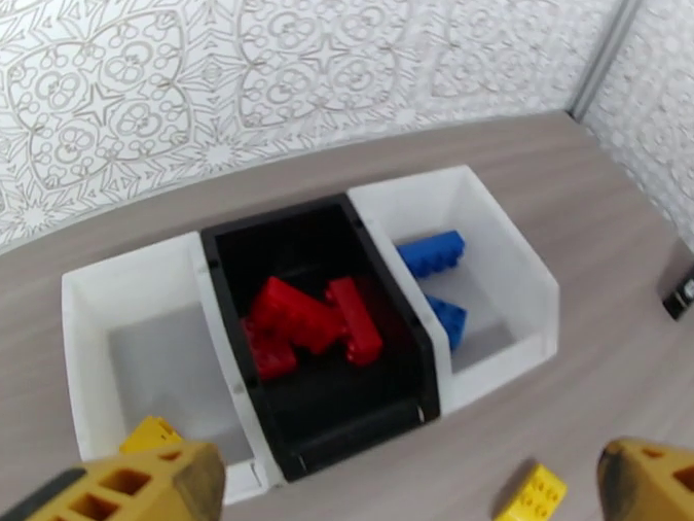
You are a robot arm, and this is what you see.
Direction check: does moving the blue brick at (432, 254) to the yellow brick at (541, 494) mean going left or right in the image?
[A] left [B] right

B

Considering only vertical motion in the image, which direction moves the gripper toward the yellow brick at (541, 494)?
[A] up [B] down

B

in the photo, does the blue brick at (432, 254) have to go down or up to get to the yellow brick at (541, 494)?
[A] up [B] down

B

